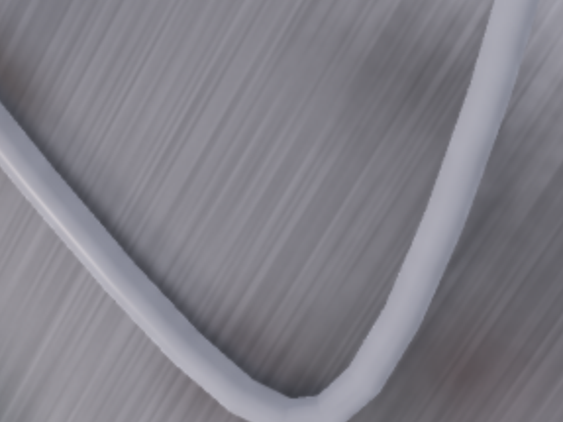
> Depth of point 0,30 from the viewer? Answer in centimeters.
18.0 cm
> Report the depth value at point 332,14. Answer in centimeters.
17.4 cm
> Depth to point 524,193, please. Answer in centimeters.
17.4 cm
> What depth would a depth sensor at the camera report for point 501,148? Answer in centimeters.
17.3 cm
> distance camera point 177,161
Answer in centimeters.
18.0 cm
